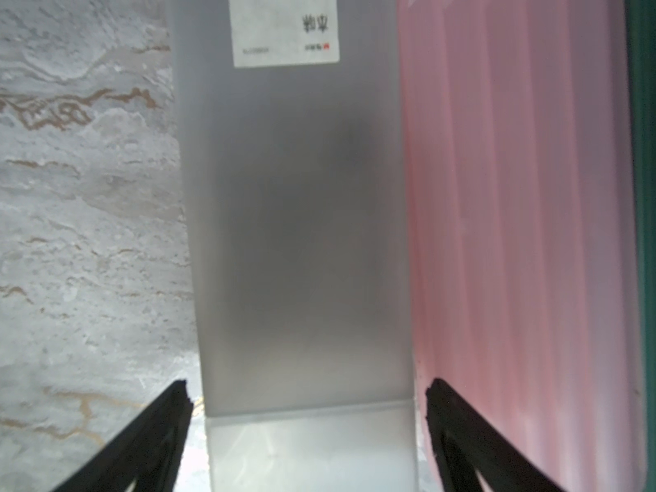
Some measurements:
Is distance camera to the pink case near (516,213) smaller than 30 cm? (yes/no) yes
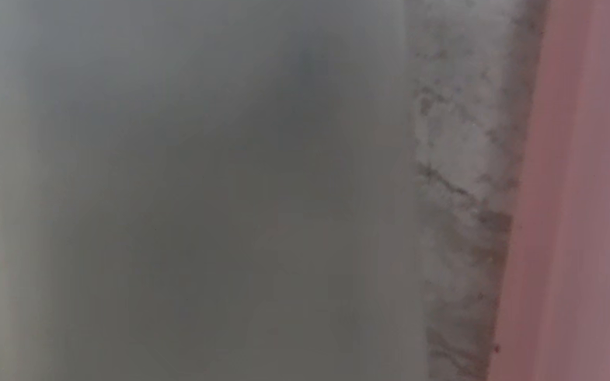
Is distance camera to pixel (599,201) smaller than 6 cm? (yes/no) no
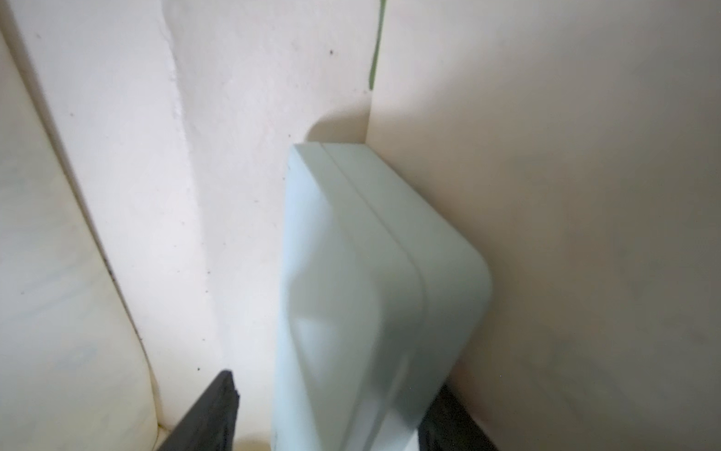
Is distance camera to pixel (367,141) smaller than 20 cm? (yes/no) yes
